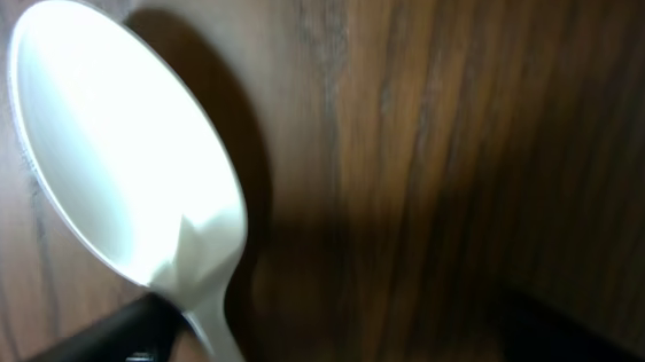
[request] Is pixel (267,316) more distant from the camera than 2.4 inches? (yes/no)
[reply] yes
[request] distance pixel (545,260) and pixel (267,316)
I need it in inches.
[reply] Straight line: 2.9 inches.
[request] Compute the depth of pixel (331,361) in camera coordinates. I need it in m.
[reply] 0.104 meters from the camera.
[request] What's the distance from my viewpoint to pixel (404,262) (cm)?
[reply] Around 9.3 centimeters.
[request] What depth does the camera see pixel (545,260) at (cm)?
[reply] Its depth is about 9.1 centimeters.
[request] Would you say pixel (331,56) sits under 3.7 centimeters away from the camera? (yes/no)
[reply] no
